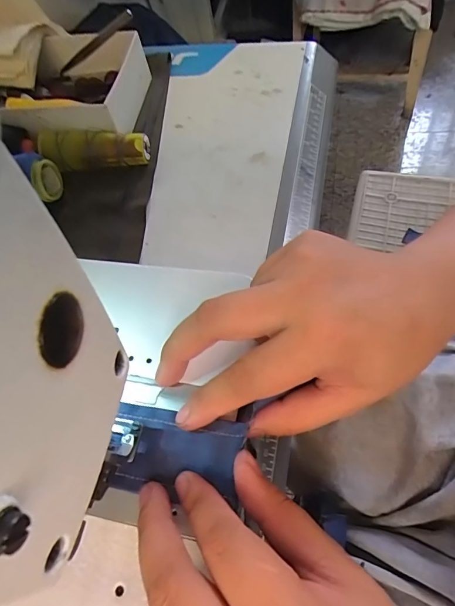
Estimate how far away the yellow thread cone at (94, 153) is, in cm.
42.4
